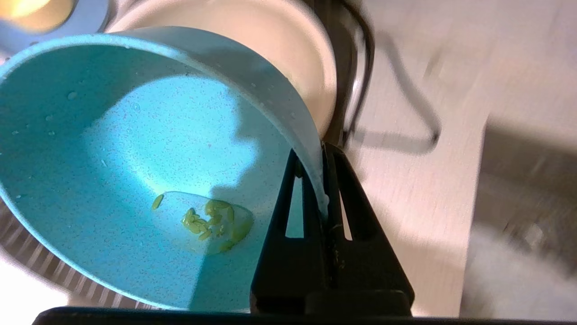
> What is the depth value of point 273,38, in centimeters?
31.5 cm.
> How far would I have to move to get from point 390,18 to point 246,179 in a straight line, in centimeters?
39.9 cm.
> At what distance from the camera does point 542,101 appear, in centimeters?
46.1 cm.
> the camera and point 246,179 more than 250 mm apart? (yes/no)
No.
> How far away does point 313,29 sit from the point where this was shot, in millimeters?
292 mm.
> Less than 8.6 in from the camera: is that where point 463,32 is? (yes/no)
No.
